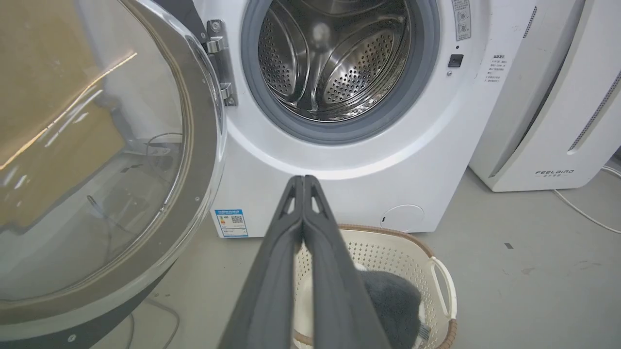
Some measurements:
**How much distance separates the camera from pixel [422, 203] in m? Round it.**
0.59

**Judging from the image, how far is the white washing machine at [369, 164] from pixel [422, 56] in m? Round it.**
0.24

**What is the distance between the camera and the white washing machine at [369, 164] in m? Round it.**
0.53

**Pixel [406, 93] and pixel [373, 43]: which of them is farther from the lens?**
pixel [373, 43]

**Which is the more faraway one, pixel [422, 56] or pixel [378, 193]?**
pixel [378, 193]

